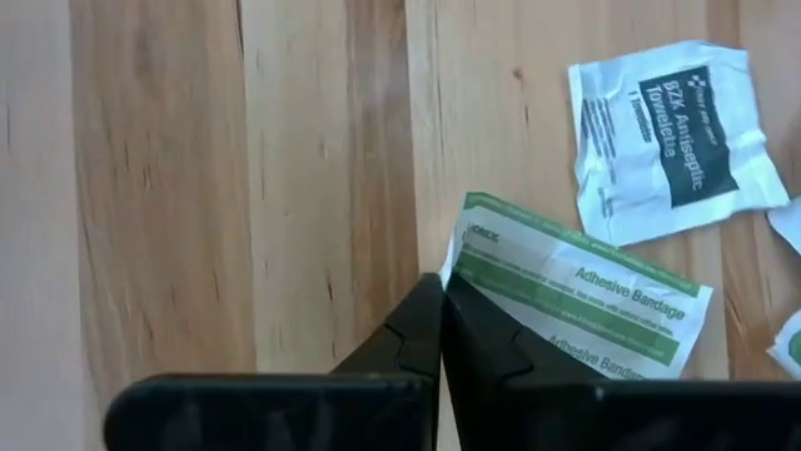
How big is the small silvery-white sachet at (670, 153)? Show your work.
Real span ≈ 4.8 cm
Endpoints: (644, 52), (689, 227)
Apparent span = sqrt((689 - 644)^2 + (227 - 52)^2) = 181 px
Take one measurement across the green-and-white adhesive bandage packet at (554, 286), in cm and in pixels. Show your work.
Real span ≈ 7.1 cm
Endpoints: (451, 243), (693, 346)
Apparent span = sqrt((693 - 451)^2 + (346 - 243)^2) = 263 px
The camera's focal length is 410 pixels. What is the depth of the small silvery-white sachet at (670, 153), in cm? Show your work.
Distance from the camera = focal length * real span / apparent span = 410 * 4.8 / 181 = 10.9 cm
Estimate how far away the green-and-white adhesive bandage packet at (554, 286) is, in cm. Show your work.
Distance from the camera = focal length * real span / apparent span = 410 * 7.1 / 263 = 11.1 cm
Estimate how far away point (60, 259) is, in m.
0.09
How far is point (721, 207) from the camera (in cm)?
10.7
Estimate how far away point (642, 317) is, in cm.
10.6
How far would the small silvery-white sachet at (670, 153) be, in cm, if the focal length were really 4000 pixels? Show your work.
Distance from the camera = focal length * real span / apparent span = 4000 * 4.8 / 181 = 106.1 cm
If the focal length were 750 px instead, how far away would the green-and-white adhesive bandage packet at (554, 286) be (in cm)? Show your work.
Distance from the camera = focal length * real span / apparent span = 750 * 7.1 / 263 = 20.2 cm
